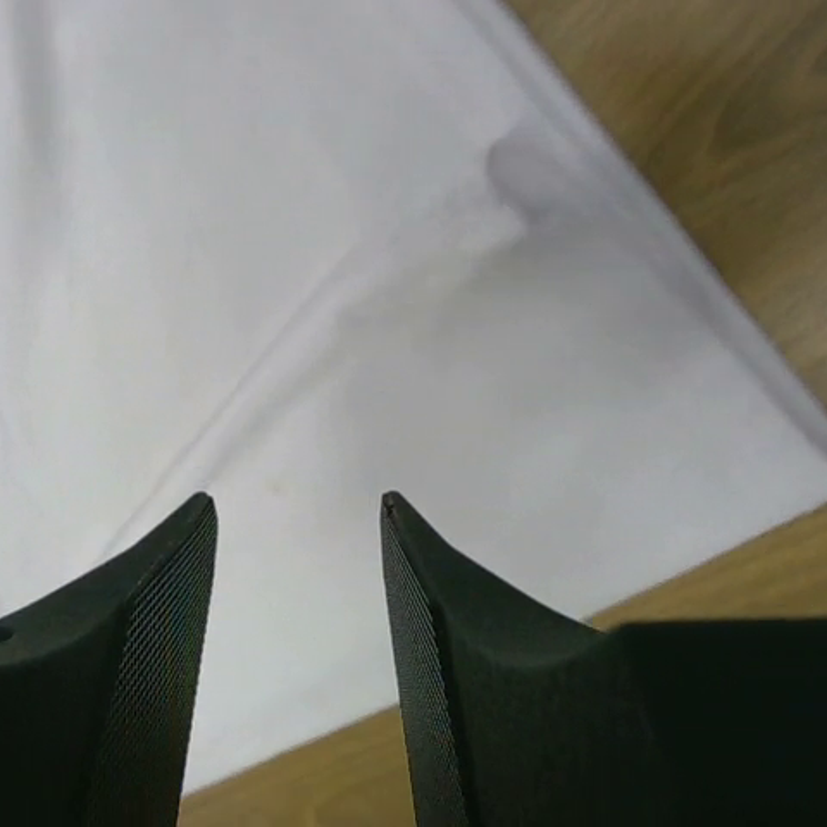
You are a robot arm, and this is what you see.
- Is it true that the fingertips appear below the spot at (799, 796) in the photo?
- no
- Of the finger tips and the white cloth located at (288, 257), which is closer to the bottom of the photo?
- the finger tips
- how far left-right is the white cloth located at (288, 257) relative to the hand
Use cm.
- left by 0.4 cm
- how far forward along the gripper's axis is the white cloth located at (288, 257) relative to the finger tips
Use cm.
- approximately 9.6 cm
